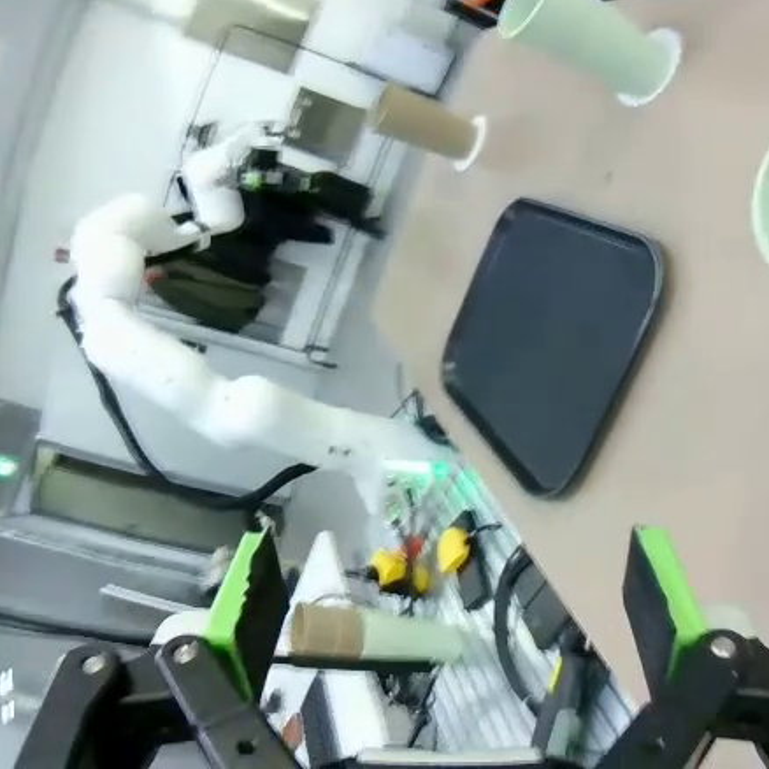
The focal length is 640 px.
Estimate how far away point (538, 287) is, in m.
0.688
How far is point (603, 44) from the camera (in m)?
0.529
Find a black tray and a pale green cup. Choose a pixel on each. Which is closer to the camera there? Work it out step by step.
Black tray: pixel (550, 330), depth: about 64.8 cm
Pale green cup: pixel (550, 13), depth: about 49.7 cm
Compare the depths: 49.7 < 64.8
Closer to the camera: pale green cup
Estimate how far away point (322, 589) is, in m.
1.319
